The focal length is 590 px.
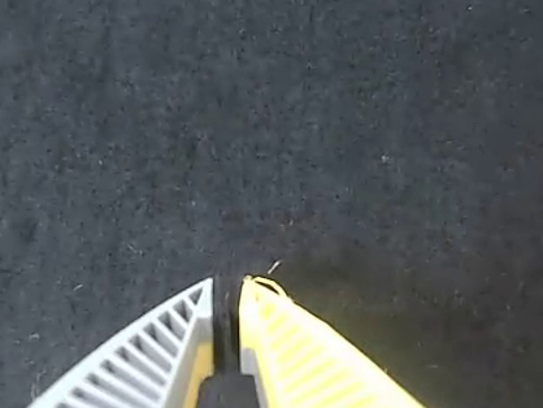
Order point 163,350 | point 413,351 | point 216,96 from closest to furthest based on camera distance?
1. point 163,350
2. point 413,351
3. point 216,96

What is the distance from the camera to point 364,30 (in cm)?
16.6

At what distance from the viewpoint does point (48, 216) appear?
6.20 inches

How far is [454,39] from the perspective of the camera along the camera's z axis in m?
0.164

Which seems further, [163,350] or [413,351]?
[413,351]

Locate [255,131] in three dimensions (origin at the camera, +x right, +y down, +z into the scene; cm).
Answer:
(-0.4, -2.0, 16.0)

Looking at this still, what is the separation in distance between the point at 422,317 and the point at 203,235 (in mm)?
58

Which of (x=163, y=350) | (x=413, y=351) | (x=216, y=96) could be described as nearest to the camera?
(x=163, y=350)

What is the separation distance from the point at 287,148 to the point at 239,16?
0.142 feet

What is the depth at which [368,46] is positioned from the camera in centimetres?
16.5

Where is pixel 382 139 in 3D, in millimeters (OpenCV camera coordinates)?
(29, -17, 157)

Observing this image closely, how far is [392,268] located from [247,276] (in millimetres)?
36

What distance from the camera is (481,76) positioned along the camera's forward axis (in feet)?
0.525

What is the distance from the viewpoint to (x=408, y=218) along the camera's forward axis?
0.151m

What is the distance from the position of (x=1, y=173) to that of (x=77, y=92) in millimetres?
31

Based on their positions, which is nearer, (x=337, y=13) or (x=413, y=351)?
(x=413, y=351)

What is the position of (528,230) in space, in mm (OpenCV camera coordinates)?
(63, 7, 148)

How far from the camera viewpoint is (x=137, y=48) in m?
0.170

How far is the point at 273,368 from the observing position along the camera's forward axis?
0.105m

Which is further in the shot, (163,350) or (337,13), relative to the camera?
(337,13)

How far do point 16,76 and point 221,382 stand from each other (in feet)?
0.345

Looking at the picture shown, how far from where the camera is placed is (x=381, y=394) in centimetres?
9.4

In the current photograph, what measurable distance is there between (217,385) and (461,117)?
0.304ft
